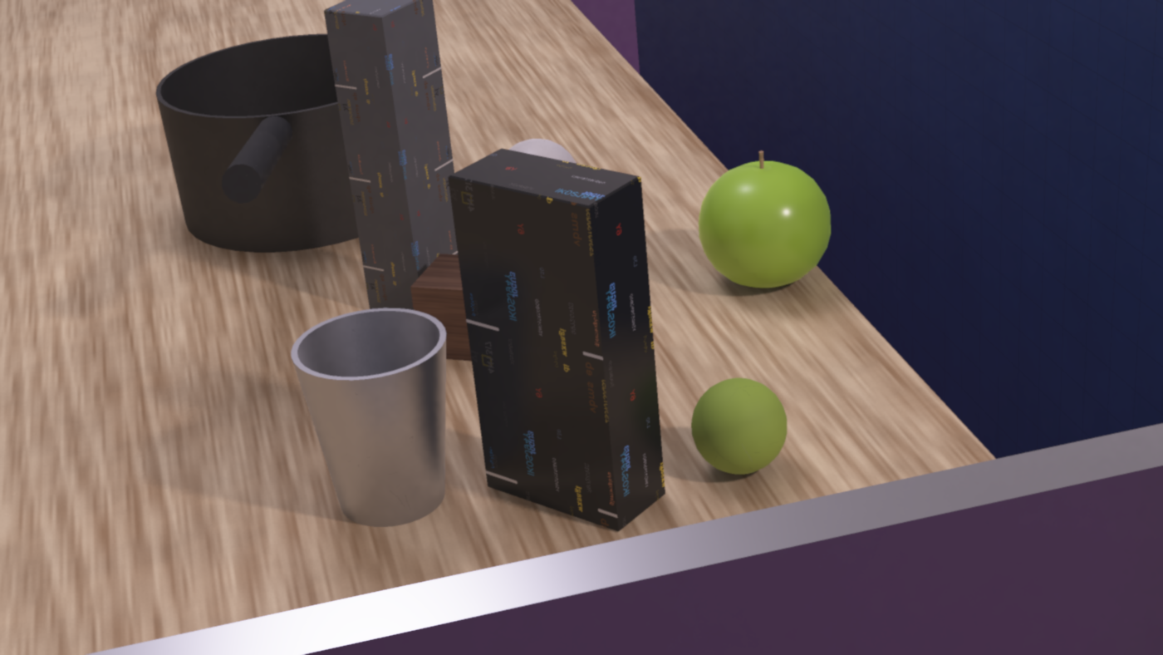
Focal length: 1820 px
1. Which is nearer in depth, the cup at [379, 412] or the spot at pixel [403, 153]? Use a full sentence.
Between the cup at [379, 412] and the spot at pixel [403, 153], the one closer to the camera is the cup at [379, 412].
2. does the pot at [306, 139] exceed 280 cm in distance from the camera
True or false?
false
3. Next, the distance between the box at [394, 140] and the spot at pixel [403, 153]. (in cm) Use a full sentence.
The actual distance between the box at [394, 140] and the spot at pixel [403, 153] is close to 0.9 cm.
4. Could you estimate how far the box at [394, 140] is from the camera (cm)? Use a full sentence.
The scene depth at the box at [394, 140] is 103.6 cm.
5. Need the closer of the spot at pixel [102, 152] and the spot at pixel [267, 145] to the camera. Use a full sentence.
Comparing the spot at pixel [102, 152] and the spot at pixel [267, 145], the smaller distance from the camera belongs to the spot at pixel [267, 145].
